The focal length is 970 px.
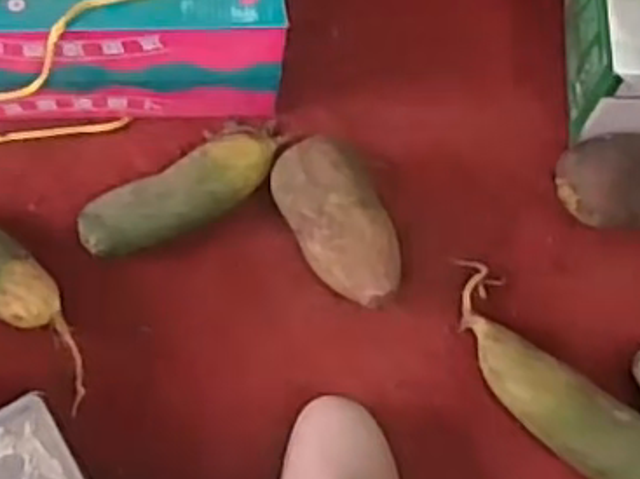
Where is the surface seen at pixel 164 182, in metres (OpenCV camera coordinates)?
(-0.125, -0.047, 0.771)

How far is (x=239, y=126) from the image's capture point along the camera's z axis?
33.57 inches

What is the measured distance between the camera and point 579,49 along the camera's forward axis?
2.844 feet

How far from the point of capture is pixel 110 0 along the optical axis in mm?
725

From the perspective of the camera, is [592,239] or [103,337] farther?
[592,239]

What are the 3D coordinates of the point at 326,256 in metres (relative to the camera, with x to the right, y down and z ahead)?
(0.005, 0.013, 0.775)

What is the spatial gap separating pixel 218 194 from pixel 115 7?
170mm

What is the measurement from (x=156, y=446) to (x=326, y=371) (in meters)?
0.148

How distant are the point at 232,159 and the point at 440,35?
0.278 meters

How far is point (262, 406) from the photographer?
30.70 inches

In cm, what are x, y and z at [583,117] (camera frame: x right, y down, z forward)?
(23.0, -10.9, 86.4)

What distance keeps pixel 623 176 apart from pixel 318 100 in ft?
0.880

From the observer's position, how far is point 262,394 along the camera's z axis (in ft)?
2.570

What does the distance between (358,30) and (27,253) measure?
381mm

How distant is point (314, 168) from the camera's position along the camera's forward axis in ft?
2.520

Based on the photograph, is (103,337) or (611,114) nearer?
(103,337)

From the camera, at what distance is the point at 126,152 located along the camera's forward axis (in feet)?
2.743

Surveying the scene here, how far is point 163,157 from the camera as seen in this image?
84.3 centimetres

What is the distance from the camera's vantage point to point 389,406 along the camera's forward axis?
791 millimetres

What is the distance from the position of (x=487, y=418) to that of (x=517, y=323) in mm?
88
